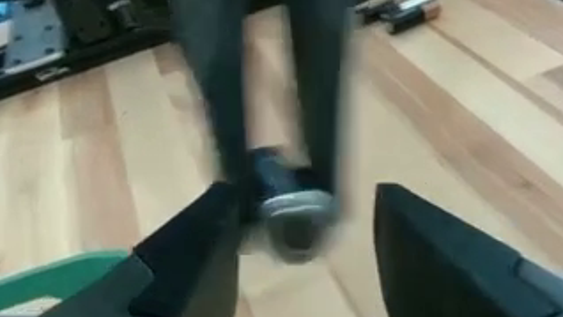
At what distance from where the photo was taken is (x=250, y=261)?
1.028 feet

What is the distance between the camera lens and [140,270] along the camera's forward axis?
0.07m

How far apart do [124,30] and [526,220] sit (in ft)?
1.23

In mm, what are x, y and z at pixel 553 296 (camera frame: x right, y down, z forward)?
(30, 15, 67)

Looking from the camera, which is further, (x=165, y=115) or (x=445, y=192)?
(x=165, y=115)

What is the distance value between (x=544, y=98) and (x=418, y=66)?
91 millimetres

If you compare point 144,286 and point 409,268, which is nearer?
point 144,286

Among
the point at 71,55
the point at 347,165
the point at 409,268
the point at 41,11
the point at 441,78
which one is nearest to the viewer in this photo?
the point at 409,268

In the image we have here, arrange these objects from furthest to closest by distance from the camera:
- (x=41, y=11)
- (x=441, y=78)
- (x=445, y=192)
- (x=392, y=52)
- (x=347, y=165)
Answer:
1. (x=41, y=11)
2. (x=392, y=52)
3. (x=441, y=78)
4. (x=347, y=165)
5. (x=445, y=192)

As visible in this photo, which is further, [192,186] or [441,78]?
[441,78]

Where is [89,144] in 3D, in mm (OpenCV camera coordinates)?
(-144, -11, 425)

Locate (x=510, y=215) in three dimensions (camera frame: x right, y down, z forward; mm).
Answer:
(119, 29, 306)

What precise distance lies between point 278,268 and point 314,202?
0.20 m

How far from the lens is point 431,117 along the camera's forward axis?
379mm

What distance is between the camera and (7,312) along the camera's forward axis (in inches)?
9.21

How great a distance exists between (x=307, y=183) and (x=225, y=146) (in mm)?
18

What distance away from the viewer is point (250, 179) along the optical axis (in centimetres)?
11.5

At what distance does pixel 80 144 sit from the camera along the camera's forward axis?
427 millimetres

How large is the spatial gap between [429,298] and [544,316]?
2.2 centimetres

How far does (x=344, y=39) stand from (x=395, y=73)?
316 mm

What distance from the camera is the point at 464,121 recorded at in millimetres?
369

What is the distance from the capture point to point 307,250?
10.9 cm

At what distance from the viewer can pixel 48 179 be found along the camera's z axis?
399mm
